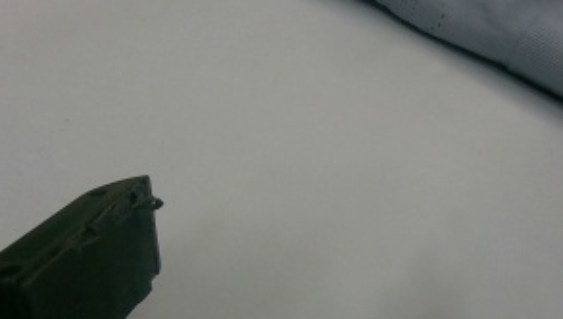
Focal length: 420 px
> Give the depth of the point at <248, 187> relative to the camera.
7.1 inches
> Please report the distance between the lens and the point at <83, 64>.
9.1 inches
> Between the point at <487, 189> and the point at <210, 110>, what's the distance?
5.4 inches
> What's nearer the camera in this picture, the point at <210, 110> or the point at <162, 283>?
the point at <162, 283>
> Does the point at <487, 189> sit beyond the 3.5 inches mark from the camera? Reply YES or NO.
YES
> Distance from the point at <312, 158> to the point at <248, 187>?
1.3 inches
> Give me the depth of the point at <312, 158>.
7.6 inches
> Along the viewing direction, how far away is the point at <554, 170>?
7.7 inches
